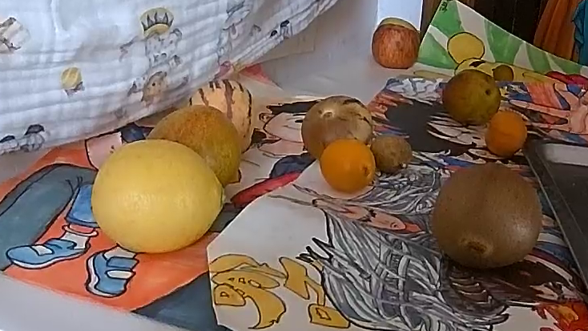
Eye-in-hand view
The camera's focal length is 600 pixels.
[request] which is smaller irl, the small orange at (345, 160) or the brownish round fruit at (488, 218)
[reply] The small orange.
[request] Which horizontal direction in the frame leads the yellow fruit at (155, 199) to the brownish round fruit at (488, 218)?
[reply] Right.
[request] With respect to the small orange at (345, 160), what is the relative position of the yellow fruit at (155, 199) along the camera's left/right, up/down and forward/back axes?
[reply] 87 millimetres to the left, 29 millimetres down, 104 millimetres back.
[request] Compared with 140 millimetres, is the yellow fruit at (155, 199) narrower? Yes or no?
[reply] Yes.
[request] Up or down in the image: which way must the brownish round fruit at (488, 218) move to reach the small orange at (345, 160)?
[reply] Up.
